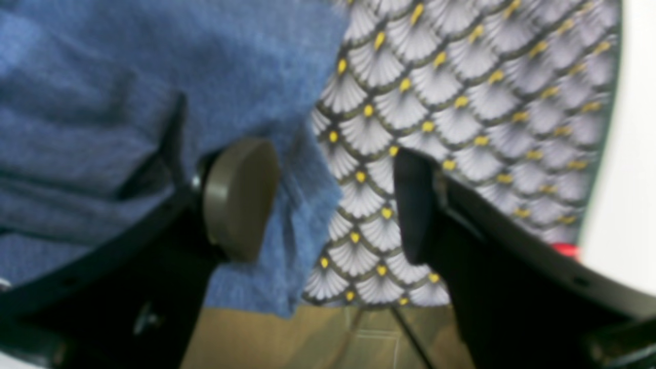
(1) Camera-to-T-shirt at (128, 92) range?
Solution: 12.2 centimetres
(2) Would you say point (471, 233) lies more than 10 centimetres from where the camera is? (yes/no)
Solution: no
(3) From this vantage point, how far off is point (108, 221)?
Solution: 12.4 centimetres
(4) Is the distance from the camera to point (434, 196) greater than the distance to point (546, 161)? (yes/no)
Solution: no
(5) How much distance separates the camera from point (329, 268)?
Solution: 18.0 centimetres
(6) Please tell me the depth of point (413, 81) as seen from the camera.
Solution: 16.5 centimetres
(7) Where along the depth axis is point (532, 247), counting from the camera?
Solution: 6.2 centimetres
